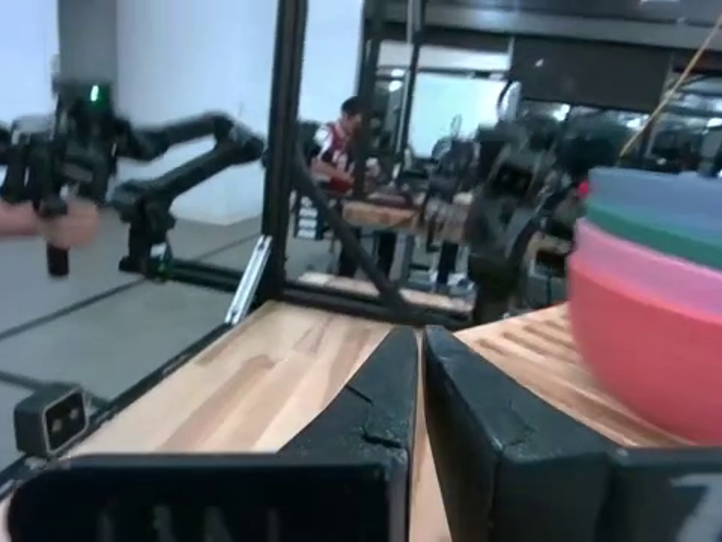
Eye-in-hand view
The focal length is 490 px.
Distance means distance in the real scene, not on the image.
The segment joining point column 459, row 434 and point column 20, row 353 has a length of 9.9 feet.
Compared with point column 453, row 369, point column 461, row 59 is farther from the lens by 9.0 feet.
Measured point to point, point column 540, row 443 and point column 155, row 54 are 13.1 feet apart.
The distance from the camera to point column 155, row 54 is 11.3 feet.
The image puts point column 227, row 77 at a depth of 11.4 feet.
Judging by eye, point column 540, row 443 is 0.2 feet from the camera.
